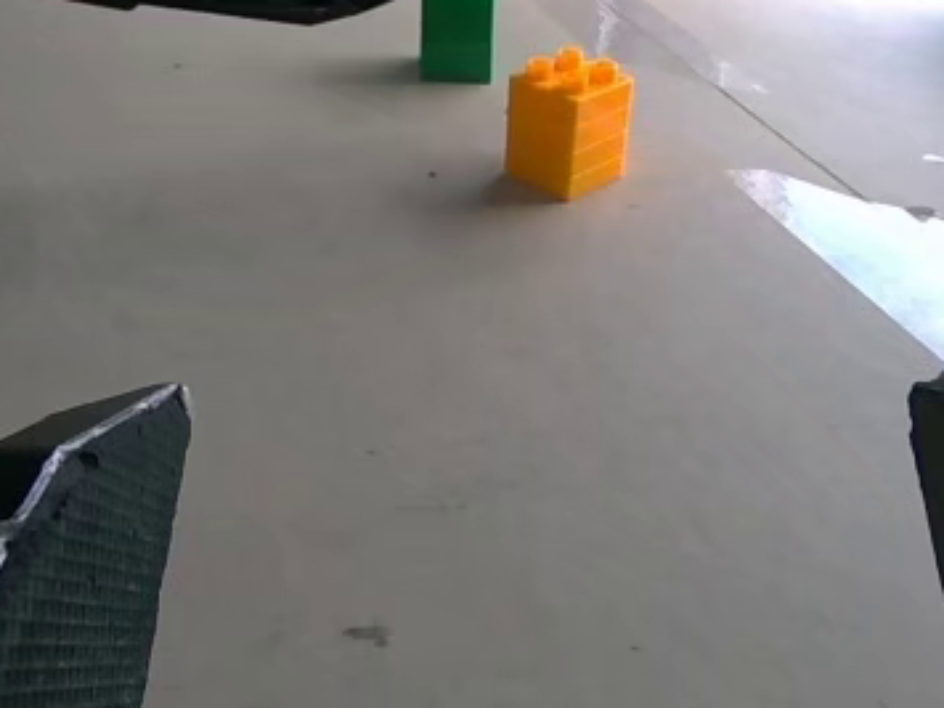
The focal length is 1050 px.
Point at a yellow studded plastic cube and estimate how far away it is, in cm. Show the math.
Pixel: (571, 104)
Opposite edges: (563, 197), (574, 49)
Size in the image = √((574 - 563)² + (197 - 49)²) = 148 px
Physical size ≈ 5.3 cm
Depth = focal length · physical size / size in the image = 1050 · 5.3 / 148 = 37.6 cm
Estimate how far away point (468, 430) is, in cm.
25.8
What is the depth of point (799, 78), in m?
0.468
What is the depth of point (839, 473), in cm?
24.7
